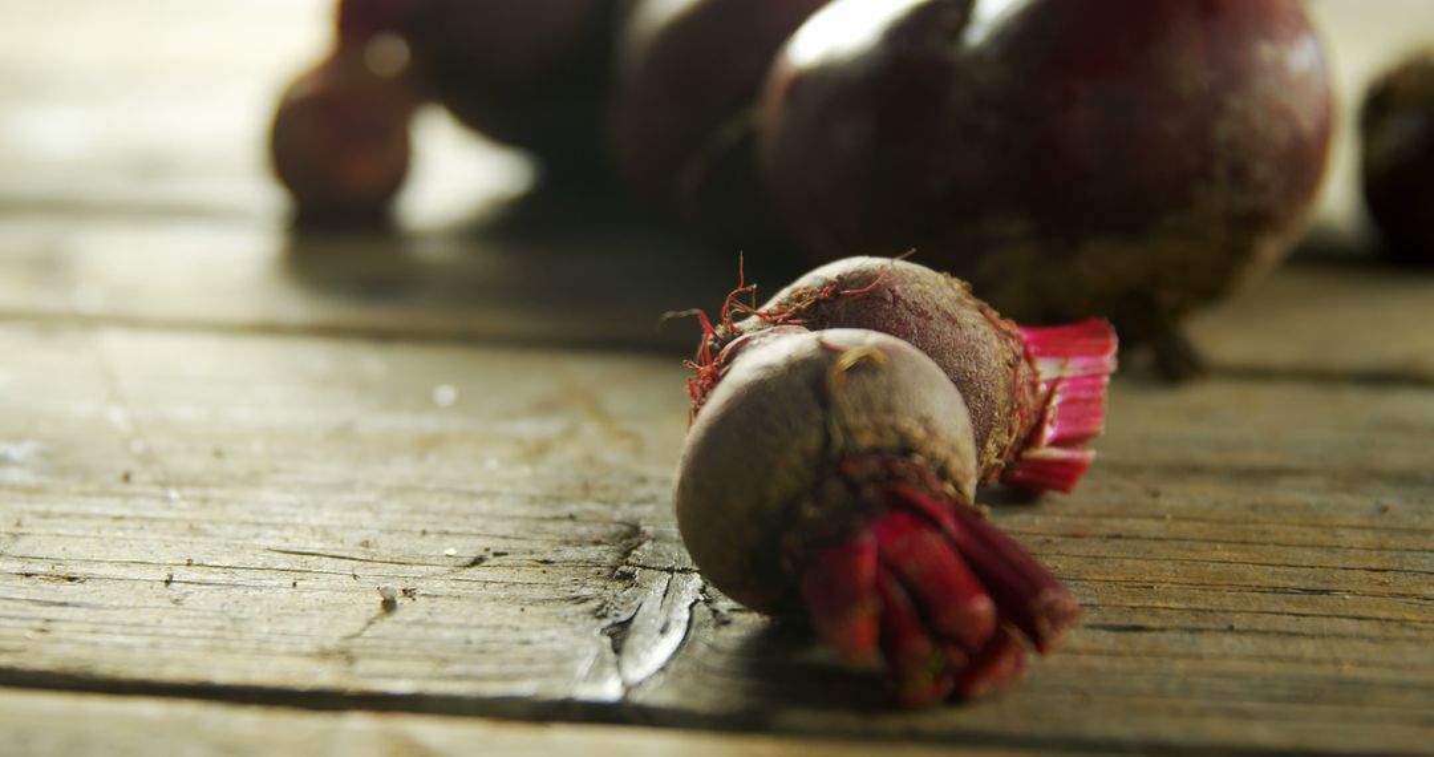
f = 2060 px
depth at the beetroot at (972, 353):
353 millimetres
real distance the large beetroot at (862, 511) to the blurred beetroot at (343, 141):
359 millimetres
the red fibrous stem end at (936, 599) depth:
289 millimetres
camera-to-blurred beetroot at (343, 141) distance:
618 millimetres
depth at the red beet stem at (1001, 570):
294 millimetres
